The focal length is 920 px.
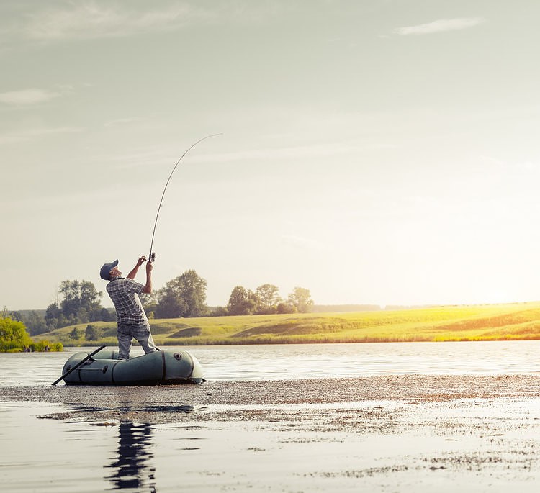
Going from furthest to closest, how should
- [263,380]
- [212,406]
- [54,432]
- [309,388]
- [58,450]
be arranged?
1. [263,380]
2. [309,388]
3. [212,406]
4. [54,432]
5. [58,450]

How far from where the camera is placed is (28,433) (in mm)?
14594

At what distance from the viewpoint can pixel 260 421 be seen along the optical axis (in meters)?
15.5

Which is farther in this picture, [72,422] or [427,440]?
[72,422]

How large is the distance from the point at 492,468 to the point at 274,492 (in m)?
2.65

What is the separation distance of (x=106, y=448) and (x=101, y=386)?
14140 millimetres

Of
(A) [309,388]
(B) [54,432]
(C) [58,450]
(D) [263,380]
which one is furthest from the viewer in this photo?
(D) [263,380]

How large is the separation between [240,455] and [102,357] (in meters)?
17.7

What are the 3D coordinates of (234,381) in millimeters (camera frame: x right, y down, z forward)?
(-1095, 4159, 28375)

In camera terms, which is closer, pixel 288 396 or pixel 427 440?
pixel 427 440

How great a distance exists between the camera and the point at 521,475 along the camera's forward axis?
9820 millimetres

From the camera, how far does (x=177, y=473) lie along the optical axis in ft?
34.0

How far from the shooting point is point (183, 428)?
14.6 metres

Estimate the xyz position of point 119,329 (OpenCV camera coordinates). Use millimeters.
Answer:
(-4313, 2368, 26406)

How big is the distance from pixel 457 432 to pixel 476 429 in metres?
0.45

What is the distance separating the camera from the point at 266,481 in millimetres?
9758

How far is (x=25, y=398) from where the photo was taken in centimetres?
2267

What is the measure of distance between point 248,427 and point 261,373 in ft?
69.9

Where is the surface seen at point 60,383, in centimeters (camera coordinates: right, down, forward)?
(-676, 443, 2973)

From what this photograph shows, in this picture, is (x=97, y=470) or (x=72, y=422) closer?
(x=97, y=470)

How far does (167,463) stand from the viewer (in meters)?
11.0

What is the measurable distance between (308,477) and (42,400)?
1322 cm

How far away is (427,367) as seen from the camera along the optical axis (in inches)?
1544
